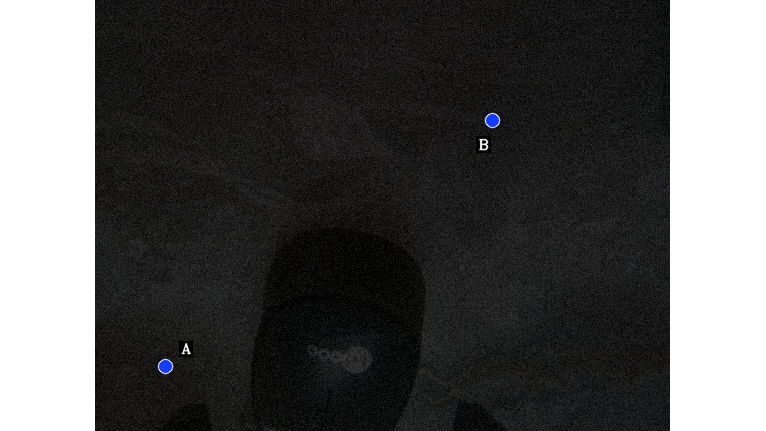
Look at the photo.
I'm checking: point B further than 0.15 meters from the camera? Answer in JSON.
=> {"estimate": false}
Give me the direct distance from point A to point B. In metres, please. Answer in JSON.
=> {"estimate_m": 0.164}
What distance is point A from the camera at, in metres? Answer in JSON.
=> {"estimate_m": 0.132}
